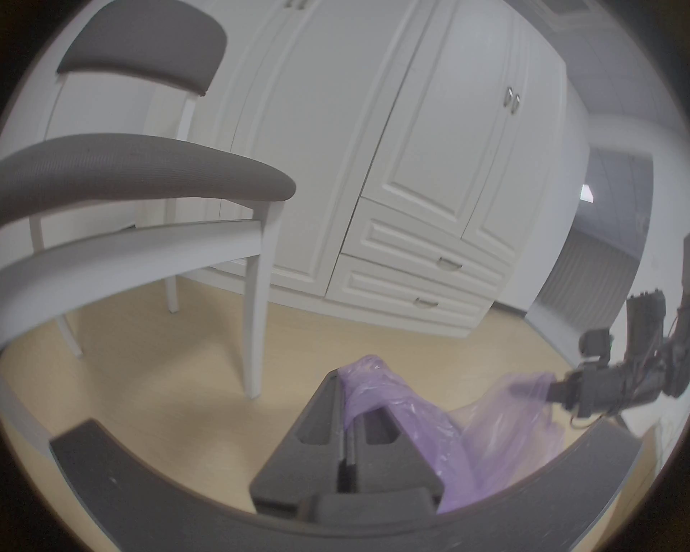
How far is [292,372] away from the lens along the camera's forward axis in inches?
17.55

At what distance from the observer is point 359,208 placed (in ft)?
1.732

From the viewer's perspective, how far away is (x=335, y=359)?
532 millimetres

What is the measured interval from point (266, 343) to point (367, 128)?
2.209 ft

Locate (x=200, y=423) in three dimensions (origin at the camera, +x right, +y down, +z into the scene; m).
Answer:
(-0.282, 0.287, 0.245)

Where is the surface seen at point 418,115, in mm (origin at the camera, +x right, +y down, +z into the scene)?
(213, -468, 413)

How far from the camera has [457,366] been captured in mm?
650

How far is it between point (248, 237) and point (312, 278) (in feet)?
1.467

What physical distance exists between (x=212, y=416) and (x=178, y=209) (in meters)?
0.609

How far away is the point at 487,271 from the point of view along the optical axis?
2.202 feet

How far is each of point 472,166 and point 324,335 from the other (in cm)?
76.0

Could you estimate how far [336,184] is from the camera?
49.4cm

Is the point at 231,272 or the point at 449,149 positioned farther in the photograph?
the point at 231,272

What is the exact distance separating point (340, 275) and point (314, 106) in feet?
1.685

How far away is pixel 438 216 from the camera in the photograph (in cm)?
55.8

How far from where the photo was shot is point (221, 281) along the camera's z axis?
1.987ft

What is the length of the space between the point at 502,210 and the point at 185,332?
44.84 inches

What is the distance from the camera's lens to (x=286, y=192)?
16.9 centimetres

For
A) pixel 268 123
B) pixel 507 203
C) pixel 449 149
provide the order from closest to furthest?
pixel 268 123 < pixel 449 149 < pixel 507 203

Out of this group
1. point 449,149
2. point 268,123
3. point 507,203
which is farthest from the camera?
point 507,203

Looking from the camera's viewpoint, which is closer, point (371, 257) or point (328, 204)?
point (328, 204)

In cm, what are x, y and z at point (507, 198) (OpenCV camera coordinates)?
(63.0, -30.2, 54.0)
